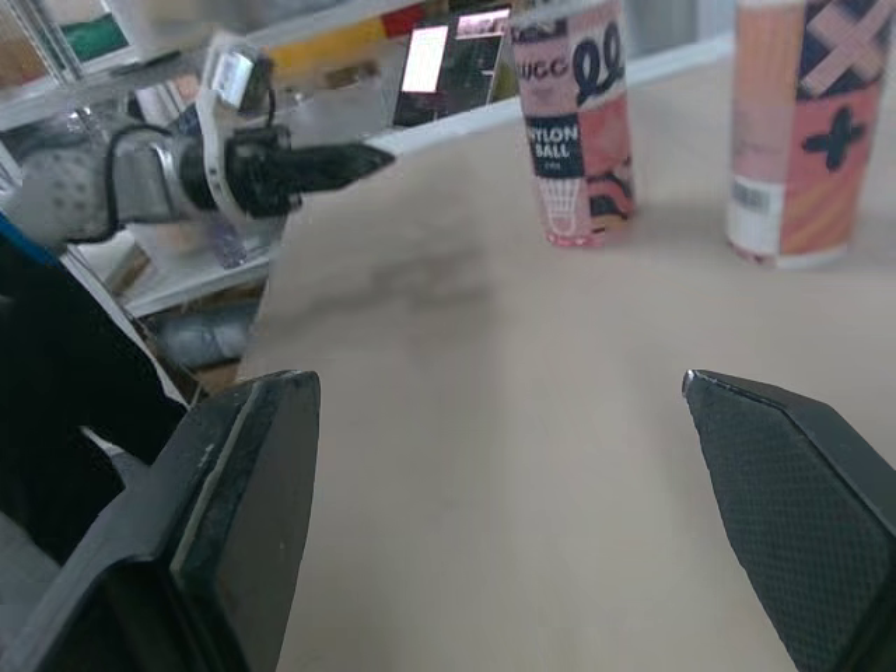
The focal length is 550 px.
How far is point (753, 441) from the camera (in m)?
0.08
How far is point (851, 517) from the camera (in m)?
0.06
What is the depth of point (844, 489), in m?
0.06
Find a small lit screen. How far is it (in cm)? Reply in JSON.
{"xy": [424, 60], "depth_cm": 93.4}
